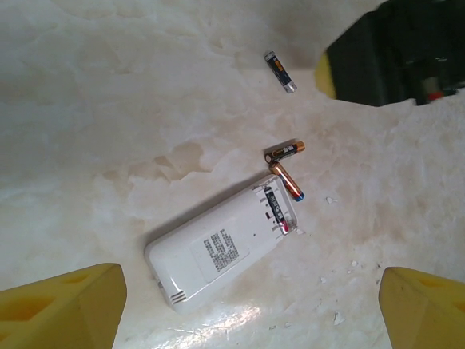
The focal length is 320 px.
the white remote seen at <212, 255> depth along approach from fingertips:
0.105 meters
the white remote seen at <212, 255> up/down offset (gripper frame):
down 0.084 meters
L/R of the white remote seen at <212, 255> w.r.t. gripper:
left
